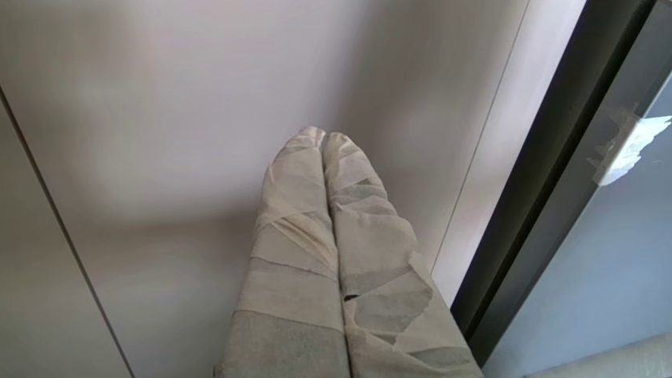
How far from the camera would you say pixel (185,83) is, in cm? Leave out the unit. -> 43.6
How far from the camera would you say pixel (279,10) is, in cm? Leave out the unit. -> 41.9
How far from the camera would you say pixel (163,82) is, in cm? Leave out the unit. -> 42.8
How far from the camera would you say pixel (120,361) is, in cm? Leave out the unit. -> 73.7
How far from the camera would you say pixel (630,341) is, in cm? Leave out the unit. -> 114.8
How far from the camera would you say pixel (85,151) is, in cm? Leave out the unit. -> 45.0
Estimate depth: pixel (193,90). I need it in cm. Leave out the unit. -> 44.4
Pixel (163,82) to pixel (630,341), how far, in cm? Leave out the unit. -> 111.2
